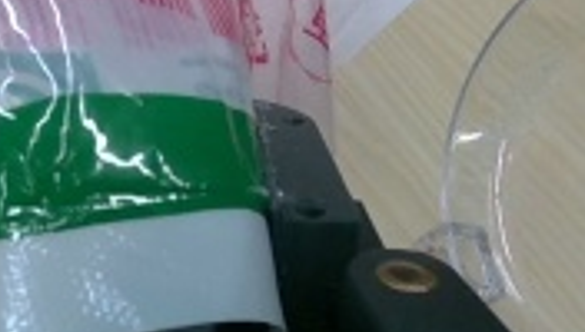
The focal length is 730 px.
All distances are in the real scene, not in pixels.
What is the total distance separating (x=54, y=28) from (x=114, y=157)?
1.7cm

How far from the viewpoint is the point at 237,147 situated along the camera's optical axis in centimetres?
8.5

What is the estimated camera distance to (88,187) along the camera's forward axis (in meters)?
0.075

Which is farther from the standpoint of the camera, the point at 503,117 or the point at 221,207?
the point at 503,117

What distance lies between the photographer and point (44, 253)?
0.235ft

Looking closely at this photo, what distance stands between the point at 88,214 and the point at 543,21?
0.110m

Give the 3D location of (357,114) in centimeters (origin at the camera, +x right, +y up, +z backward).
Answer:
(2.7, 2.3, -32.4)

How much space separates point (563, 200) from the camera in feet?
1.087

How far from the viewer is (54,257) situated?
72 millimetres

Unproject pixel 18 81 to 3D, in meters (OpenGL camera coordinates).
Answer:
(-0.030, 0.009, -0.076)

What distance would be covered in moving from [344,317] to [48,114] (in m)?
0.038

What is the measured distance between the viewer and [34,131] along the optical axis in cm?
7.5

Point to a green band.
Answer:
(78, 161)

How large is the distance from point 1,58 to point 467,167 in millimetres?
112

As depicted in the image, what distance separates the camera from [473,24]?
387 mm

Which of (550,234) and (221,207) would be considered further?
(550,234)

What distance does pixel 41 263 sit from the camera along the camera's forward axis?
0.233 feet

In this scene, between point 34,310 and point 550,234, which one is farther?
point 550,234
